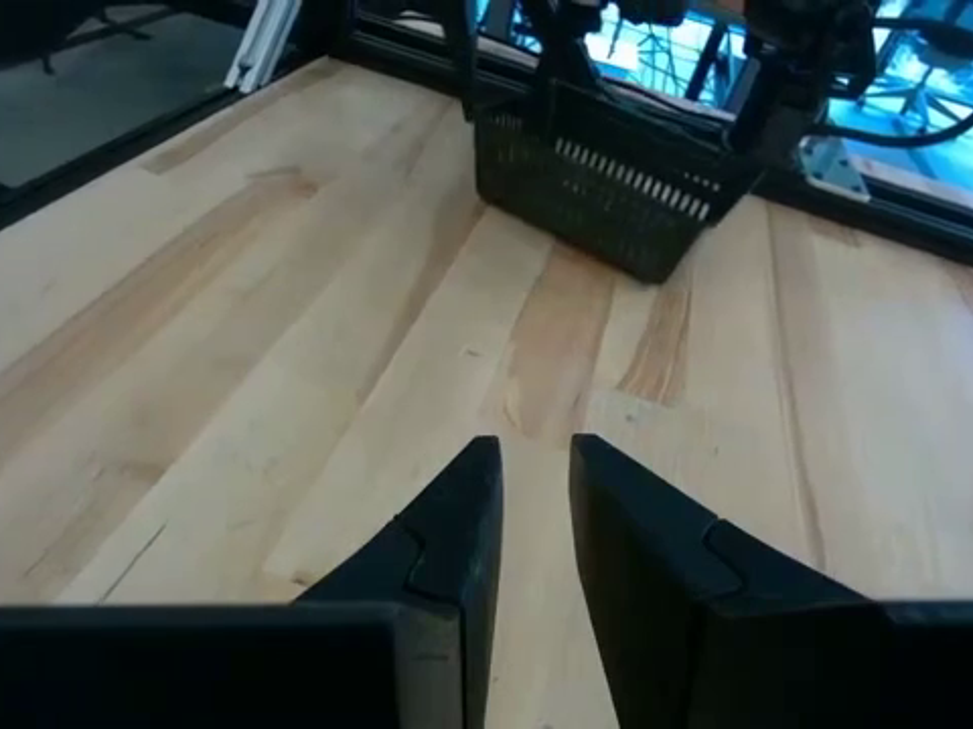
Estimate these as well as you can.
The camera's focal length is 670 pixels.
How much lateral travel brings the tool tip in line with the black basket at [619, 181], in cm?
My estimate is 6.1 centimetres to the right.
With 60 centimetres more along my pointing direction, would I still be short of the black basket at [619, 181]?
no
